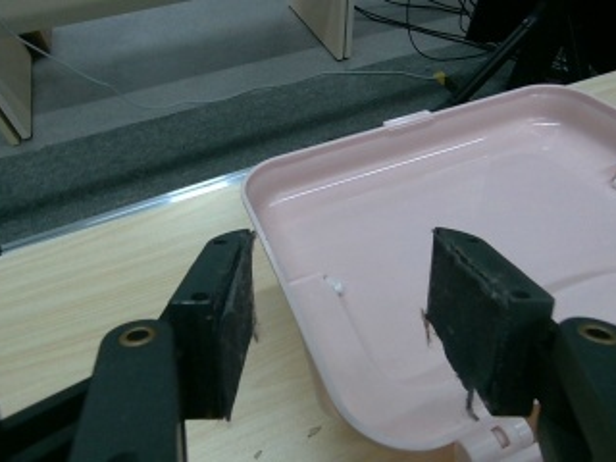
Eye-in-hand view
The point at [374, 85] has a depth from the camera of 149.9 cm.
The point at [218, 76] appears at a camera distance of 157.5 cm.
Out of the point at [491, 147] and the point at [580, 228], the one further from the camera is the point at [491, 147].
